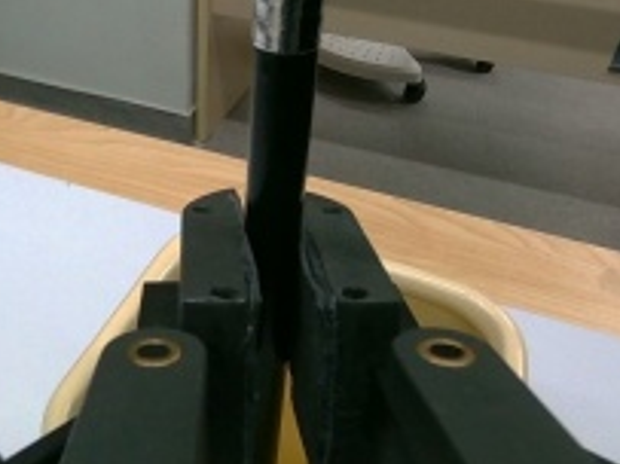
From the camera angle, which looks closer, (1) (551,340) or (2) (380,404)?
(2) (380,404)

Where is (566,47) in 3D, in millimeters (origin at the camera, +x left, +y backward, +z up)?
(-452, -1257, 333)

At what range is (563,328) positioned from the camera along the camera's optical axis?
0.311m

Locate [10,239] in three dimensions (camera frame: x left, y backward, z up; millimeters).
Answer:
(148, -310, -4)

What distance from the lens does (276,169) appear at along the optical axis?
88 mm

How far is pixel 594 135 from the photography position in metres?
1.811

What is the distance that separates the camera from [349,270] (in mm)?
86

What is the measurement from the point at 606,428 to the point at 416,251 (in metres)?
0.129

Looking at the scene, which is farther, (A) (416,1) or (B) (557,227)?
(B) (557,227)

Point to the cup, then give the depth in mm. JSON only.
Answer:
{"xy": [459, 312], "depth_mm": 154}

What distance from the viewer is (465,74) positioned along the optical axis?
2.047m

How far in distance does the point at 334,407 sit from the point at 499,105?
191.9cm

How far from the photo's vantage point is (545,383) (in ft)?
0.931

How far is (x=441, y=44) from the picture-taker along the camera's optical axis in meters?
1.313

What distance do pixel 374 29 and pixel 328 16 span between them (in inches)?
3.73

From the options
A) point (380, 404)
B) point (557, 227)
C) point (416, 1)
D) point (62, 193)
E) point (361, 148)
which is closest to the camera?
point (380, 404)

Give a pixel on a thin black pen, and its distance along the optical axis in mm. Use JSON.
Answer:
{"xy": [279, 102], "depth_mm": 83}

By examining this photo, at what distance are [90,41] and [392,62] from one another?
2.611ft

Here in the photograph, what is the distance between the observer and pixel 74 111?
1.540 metres
